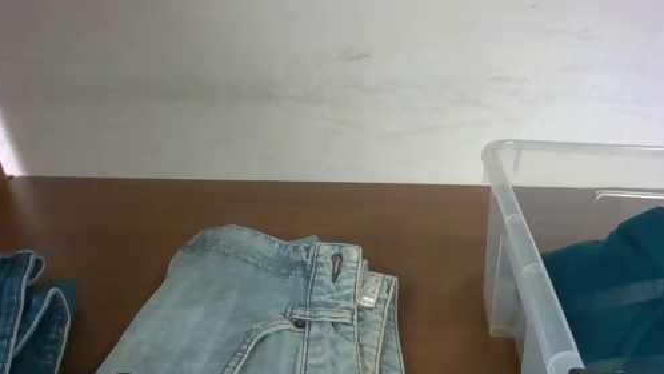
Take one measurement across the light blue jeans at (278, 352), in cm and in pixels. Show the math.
True size: about 19.6 cm
Opposite edges: (112, 352), (400, 352)
Apparent size = 400 - 112 = 288 px
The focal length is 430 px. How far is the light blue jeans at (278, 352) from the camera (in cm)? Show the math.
Distance from the camera = focal length * true size / apparent size = 430 * 19.6 / 288 = 29.3 cm
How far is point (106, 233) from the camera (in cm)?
50.9
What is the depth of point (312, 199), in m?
0.587
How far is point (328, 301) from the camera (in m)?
0.336
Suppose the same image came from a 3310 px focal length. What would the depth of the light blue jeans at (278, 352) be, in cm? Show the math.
Distance from the camera = focal length * true size / apparent size = 3310 * 19.6 / 288 = 225.3 cm
